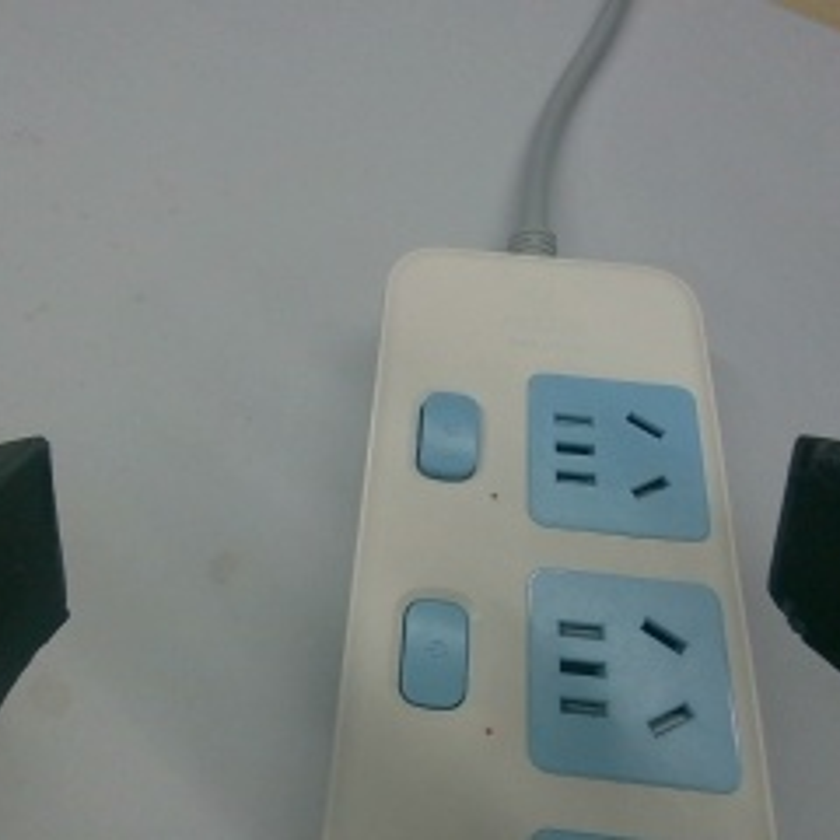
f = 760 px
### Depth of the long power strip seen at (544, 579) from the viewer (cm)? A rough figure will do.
14 cm

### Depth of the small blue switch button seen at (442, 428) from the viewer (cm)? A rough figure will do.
15 cm

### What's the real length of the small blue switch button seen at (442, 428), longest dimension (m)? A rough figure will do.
0.02 m

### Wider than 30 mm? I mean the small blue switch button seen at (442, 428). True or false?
false

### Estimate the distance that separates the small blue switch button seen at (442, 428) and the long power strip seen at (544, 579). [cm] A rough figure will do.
3 cm

